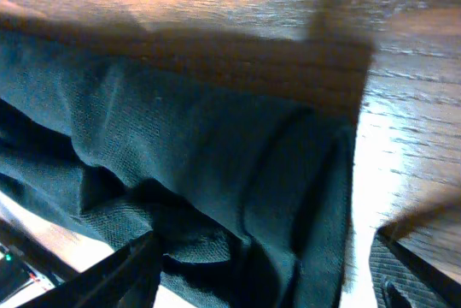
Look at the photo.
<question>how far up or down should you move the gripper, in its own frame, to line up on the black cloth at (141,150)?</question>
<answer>up by 1.4 in</answer>
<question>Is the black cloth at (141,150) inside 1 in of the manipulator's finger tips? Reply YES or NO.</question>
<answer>NO</answer>
